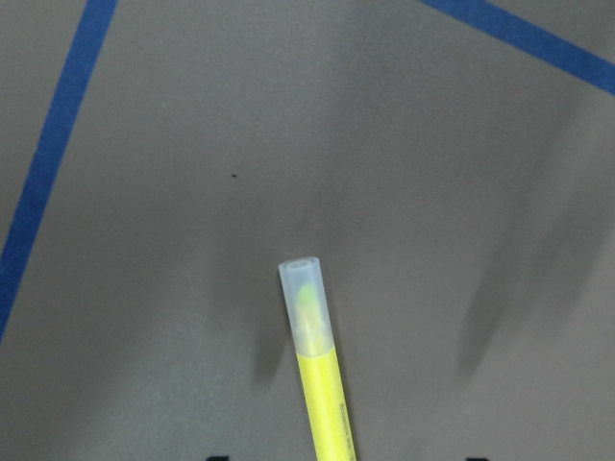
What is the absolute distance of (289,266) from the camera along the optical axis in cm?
17.1

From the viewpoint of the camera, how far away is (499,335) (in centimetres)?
18.5

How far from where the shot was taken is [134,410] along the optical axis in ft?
0.600

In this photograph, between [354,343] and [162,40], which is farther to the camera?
[354,343]

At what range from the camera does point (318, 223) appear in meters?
0.174

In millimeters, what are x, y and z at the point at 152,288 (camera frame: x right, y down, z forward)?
(-61, 24, 175)

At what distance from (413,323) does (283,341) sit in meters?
0.054

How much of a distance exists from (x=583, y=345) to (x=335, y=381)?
0.107m

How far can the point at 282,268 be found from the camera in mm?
170

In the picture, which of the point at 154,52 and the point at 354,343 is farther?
the point at 354,343

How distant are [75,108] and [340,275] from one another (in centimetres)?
11.8

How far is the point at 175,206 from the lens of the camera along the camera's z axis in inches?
6.72

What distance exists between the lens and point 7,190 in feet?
0.547

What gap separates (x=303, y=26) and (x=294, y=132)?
3.8 centimetres

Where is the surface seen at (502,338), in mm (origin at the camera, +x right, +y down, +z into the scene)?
(81, 46, 185)

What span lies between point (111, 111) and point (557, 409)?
220mm

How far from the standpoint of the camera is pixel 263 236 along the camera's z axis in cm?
17.4

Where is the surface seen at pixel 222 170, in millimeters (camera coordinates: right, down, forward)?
(-33, -22, 169)

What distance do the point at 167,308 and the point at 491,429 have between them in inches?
5.79

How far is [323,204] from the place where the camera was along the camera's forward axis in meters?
0.173
